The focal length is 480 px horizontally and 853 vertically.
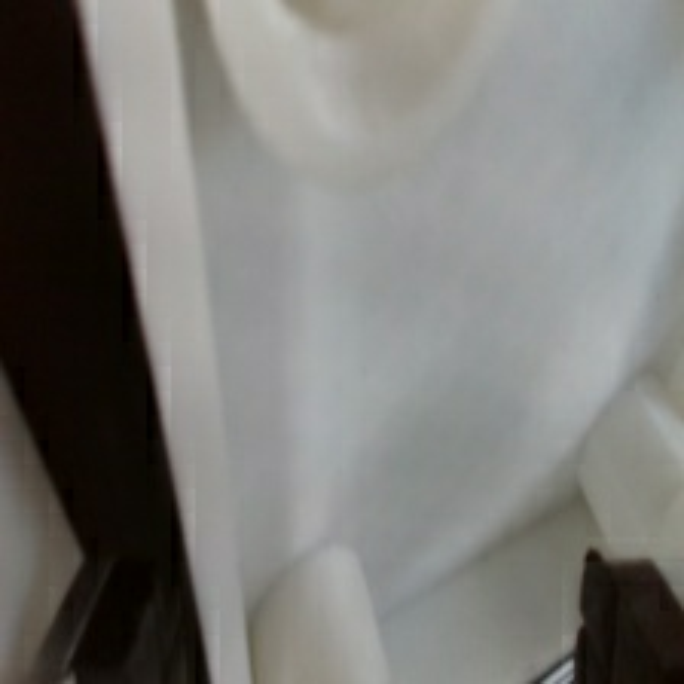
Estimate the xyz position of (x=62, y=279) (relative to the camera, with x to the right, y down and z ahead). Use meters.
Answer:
(-0.043, -0.005, 0.073)

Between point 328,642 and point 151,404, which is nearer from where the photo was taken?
point 151,404

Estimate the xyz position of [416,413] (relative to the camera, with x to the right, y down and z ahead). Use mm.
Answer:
(18, 11, 122)

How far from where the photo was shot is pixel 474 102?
0.295 ft

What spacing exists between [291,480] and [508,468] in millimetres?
75

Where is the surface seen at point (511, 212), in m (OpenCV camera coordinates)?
(0.036, -0.015, 0.106)

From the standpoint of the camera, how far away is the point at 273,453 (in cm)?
10.6

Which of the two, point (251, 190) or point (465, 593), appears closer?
point (251, 190)

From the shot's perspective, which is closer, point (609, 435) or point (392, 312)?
point (392, 312)

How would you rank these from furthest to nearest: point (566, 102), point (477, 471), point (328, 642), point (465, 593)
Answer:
1. point (465, 593)
2. point (477, 471)
3. point (328, 642)
4. point (566, 102)

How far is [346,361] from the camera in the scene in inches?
4.09

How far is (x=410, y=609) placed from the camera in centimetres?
16.2

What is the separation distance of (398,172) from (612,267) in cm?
7.4

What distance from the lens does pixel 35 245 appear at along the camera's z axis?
0.228ft

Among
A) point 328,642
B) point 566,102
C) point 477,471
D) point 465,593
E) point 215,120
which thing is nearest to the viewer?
point 215,120

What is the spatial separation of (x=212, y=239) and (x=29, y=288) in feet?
0.087

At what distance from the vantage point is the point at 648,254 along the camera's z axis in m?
0.135

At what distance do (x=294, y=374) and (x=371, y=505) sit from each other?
0.041 metres

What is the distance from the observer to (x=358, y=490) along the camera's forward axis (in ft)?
0.408

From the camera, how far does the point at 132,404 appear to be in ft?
0.285

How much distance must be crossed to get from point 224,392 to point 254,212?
0.076 feet

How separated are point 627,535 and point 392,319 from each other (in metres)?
0.098

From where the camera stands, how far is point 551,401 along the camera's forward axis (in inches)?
5.73
